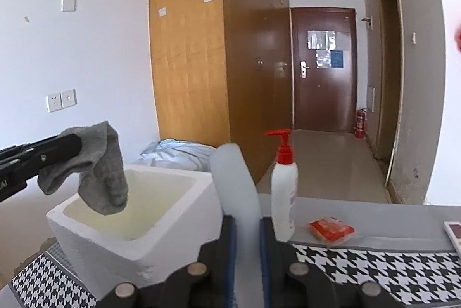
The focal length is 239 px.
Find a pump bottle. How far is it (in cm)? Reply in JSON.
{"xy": [284, 192], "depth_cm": 36.7}
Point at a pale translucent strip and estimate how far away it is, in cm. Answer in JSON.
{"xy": [241, 208], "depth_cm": 12.5}
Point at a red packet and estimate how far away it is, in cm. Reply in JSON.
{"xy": [332, 229], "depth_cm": 39.5}
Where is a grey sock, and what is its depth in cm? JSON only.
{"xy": [103, 169], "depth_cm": 18.6}
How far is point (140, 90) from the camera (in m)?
1.46
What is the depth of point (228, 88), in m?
1.43
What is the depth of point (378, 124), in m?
2.48
